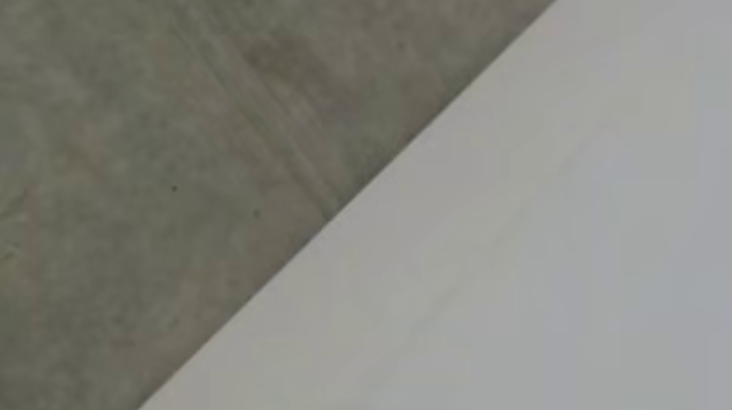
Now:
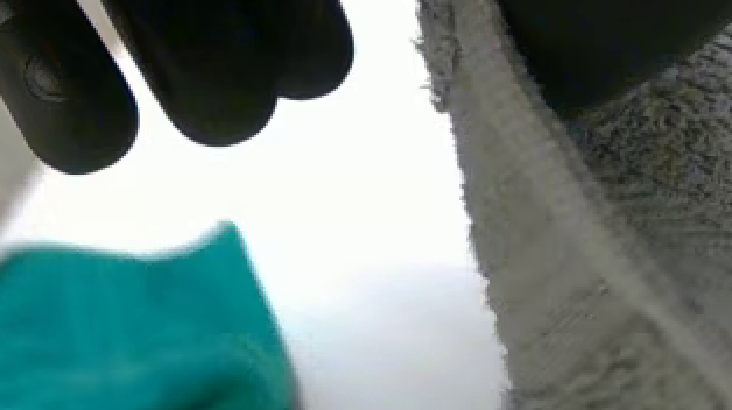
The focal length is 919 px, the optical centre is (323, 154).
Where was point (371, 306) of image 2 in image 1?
out of view
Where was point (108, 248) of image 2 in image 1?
out of view
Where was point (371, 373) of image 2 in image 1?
out of view
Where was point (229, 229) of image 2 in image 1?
out of view
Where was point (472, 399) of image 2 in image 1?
out of view
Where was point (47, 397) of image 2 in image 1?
out of view
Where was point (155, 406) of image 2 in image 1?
out of view
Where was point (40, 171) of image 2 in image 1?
out of view
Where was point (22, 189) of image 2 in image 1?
out of view
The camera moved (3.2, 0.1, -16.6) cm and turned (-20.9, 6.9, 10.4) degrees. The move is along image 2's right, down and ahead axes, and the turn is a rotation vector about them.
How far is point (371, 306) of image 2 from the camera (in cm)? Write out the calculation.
Same point in image 1: out of view, so can't triangulate
Depth by eye ≈ 41.8 cm
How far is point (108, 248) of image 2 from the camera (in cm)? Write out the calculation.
Same point in image 1: out of view, so can't triangulate
Depth by eye ≈ 59.0 cm
